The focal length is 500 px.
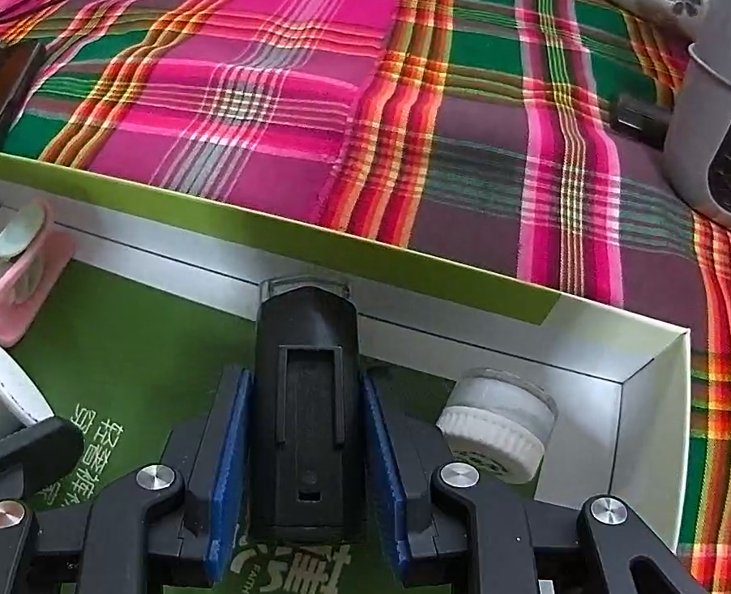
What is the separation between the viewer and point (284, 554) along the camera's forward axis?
0.11 m

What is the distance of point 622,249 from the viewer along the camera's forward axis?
161mm

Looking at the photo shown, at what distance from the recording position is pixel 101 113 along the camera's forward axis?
0.19m

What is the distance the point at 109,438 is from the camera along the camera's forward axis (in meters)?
0.12

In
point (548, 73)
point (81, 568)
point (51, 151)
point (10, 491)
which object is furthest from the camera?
point (548, 73)

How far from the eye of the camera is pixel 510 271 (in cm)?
15.6

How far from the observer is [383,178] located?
173mm

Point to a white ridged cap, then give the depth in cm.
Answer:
(499,426), 10.4 cm

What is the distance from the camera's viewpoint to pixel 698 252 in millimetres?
161

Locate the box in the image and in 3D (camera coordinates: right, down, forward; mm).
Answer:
(272, 232), at (-23, -16, 122)

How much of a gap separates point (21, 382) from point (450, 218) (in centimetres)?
14.1

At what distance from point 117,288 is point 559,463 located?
0.14 meters

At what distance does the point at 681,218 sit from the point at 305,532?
17.2 cm

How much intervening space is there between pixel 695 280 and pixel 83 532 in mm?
193

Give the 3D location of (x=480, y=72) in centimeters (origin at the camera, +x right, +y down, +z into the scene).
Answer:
(5.6, -10.2, 21.0)

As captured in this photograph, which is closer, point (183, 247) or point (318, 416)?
point (318, 416)

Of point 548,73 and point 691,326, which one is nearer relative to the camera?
point 691,326

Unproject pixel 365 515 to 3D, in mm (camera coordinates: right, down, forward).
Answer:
(1, 49, 104)

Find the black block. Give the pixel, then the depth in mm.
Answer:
[305,402], 107 mm

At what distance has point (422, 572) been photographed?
71 millimetres
